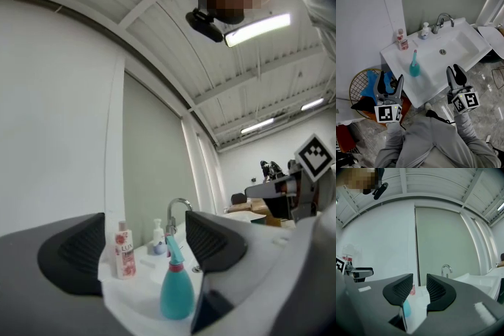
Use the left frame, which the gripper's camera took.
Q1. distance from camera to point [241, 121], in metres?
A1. 3.045

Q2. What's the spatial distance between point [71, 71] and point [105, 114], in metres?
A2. 0.323

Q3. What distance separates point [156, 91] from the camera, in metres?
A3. 1.451

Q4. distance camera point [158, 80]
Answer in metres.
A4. 1.319

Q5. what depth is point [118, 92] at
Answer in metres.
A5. 0.593

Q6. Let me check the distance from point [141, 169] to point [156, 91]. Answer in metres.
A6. 1.323

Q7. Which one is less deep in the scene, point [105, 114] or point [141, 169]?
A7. point [105, 114]

